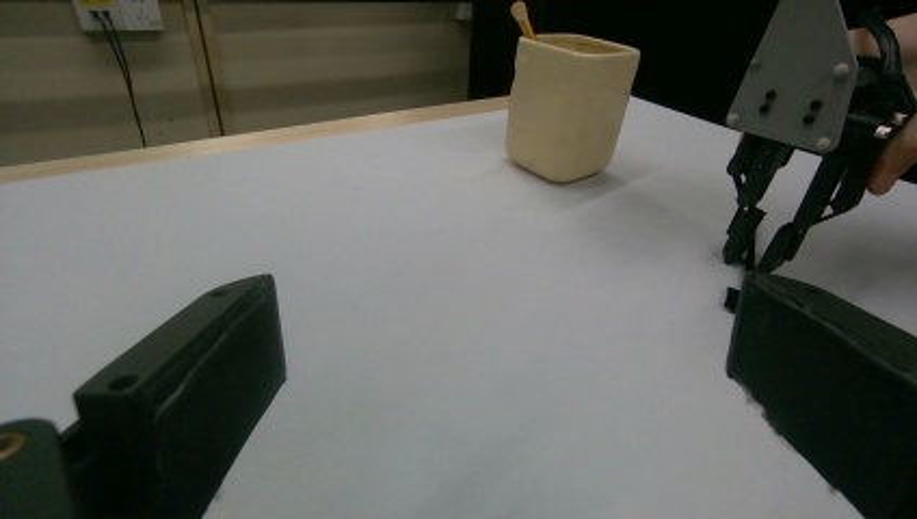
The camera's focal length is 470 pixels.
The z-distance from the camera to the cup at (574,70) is 35.9 cm.
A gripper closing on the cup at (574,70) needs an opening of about 9.7 cm.
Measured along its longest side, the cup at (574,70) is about 13.8 cm.
